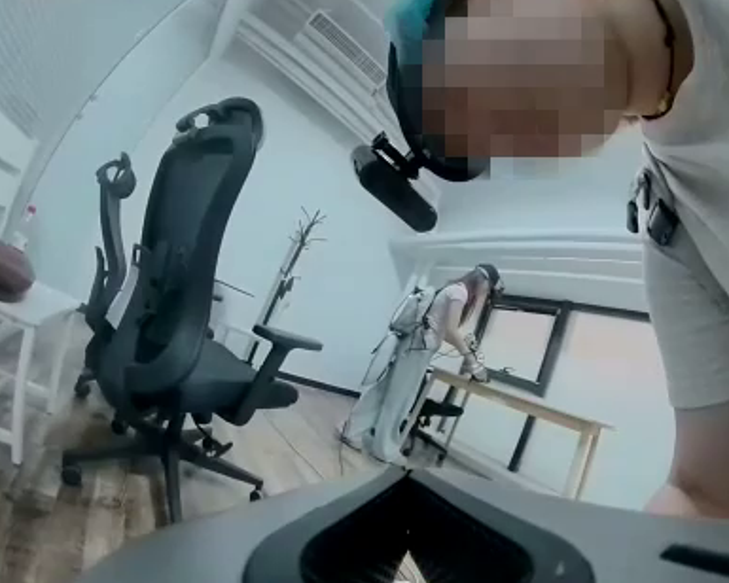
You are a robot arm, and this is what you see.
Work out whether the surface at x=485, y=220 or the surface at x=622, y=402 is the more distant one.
The surface at x=485, y=220 sits farther back.
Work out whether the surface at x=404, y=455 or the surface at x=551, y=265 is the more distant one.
The surface at x=551, y=265 sits farther back.
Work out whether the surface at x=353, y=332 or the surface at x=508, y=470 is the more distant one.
The surface at x=353, y=332 sits farther back.
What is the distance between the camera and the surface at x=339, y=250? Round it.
Roughly 3.3 m.
